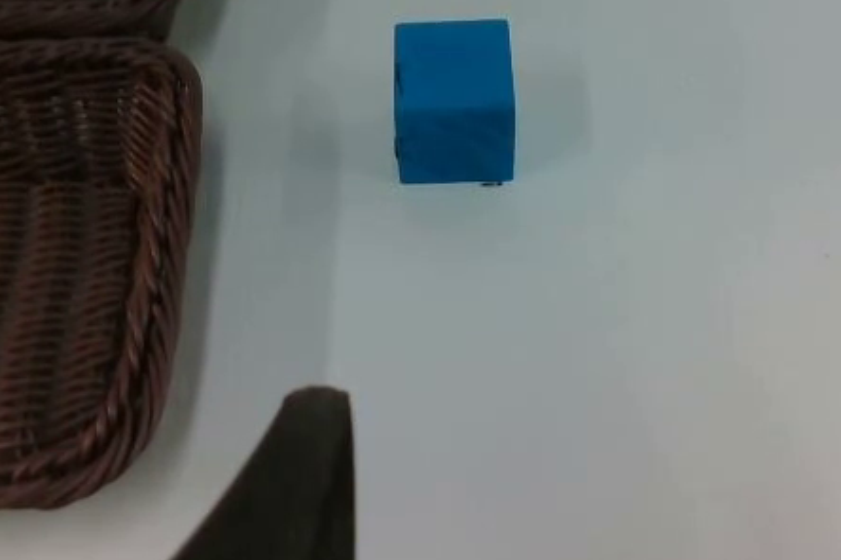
**Question:** Could you tell me the width of the blue cube?
(a) 0.9 in (b) 1.3 in (c) 2.6 in (d) 1.8 in
**Answer:** (d)

**Question:** Can you estimate how long the blue cube is?
(a) 3.7 in (b) 2.6 in
**Answer:** (b)

**Question:** What distance is the blue cube from the camera at?
(a) 17.8 in (b) 27.8 in
**Answer:** (a)

